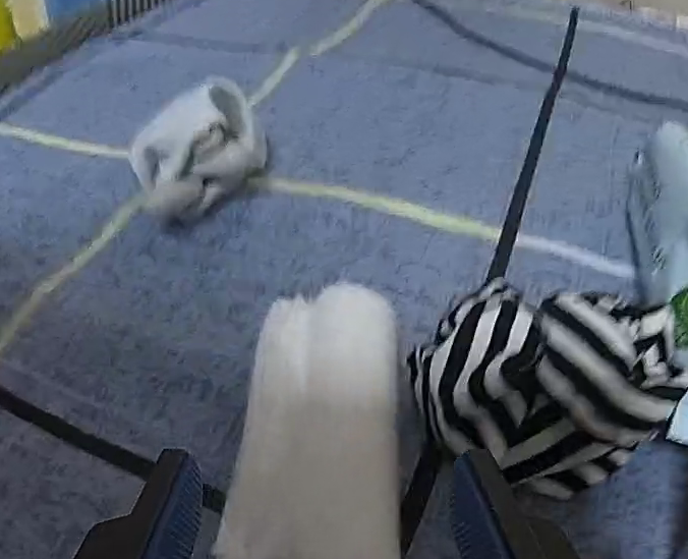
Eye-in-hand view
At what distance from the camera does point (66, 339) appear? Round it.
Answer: The distance between the lens and point (66, 339) is 9 inches.
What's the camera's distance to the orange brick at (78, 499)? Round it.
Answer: This photo doesn't show any orange brick.
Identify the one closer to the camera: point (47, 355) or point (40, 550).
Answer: Between point (47, 355) and point (40, 550), the one that comes first in depth is point (40, 550).
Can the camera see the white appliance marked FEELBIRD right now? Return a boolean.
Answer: False
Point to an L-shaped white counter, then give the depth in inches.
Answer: The camera can't see the L-shaped white counter from here.
